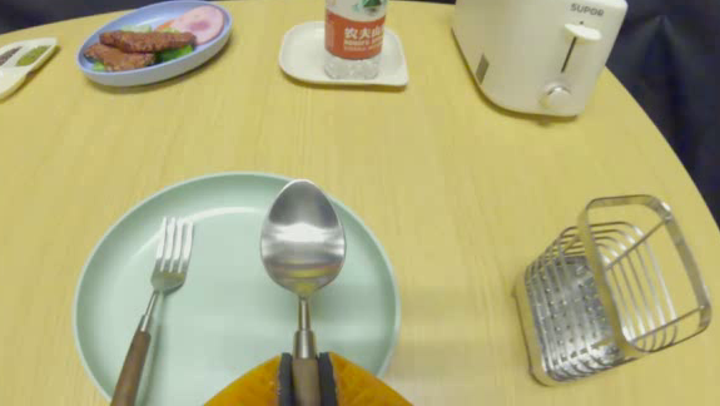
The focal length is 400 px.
Query: farther from camera: the spot at 468,357 or the spot at 237,82?
Result: spot at 237,82
Query: I'm trying to figure out if the spot at 463,330 or the spot at 517,172 is closer to the camera. Which?
Result: spot at 463,330
Query: Camera distance of the spot at 577,85? Answer in cm. Leave out the unit.
Result: 35.0
Query: The spot at 276,44 is how far from the camera? Answer in cm. Leave out the unit.
Result: 46.3
Query: distance the spot at 463,330 and the spot at 614,315
Answer in cm. Leave out the unit.
Result: 11.6
Query: What distance is the spot at 614,315 from the camera at? Answer in cm. Leave out the unit.
Result: 15.5
